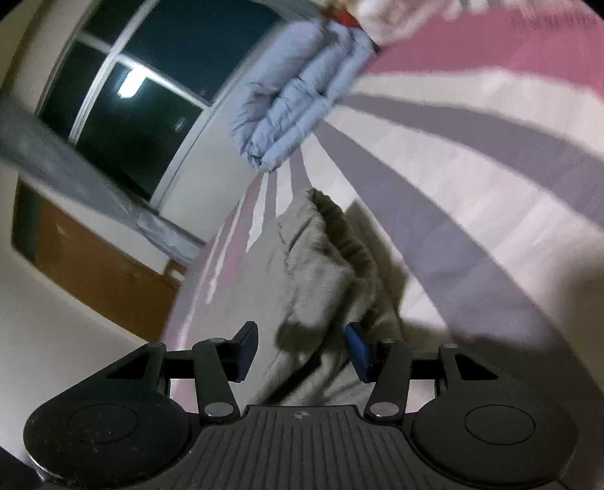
Find which of the spot at pixel [400, 451] and the spot at pixel [361, 41] lies farther from the camera.
A. the spot at pixel [361, 41] B. the spot at pixel [400, 451]
-> A. the spot at pixel [361, 41]
Along the viewing direction, how far away is the spot at pixel [113, 208]?
A. 1601 millimetres B. 6607 millimetres C. 13421 millimetres D. 3252 millimetres
-> A. 1601 millimetres
Is the camera closer to the spot at pixel [387, 262] than to the spot at pixel [513, 341]?
A. Yes B. No
-> B. No
How far would I have to move to get from the spot at pixel [513, 341] to the spot at pixel [387, 262] in a straight line?
A. 128 millimetres B. 91 millimetres
-> A. 128 millimetres
How far does the spot at pixel [361, 41] sit from the spot at pixel [400, 451]?
A. 915 millimetres B. 1999 millimetres
-> A. 915 millimetres
please estimate depth for the spot at pixel [127, 140]
A. 1562 millimetres B. 1087 millimetres
-> A. 1562 millimetres
How far away does the spot at pixel [229, 189] sit from the point where this was shot?
A. 3234 millimetres B. 5904 millimetres C. 1771 millimetres D. 10780 millimetres
-> C. 1771 millimetres
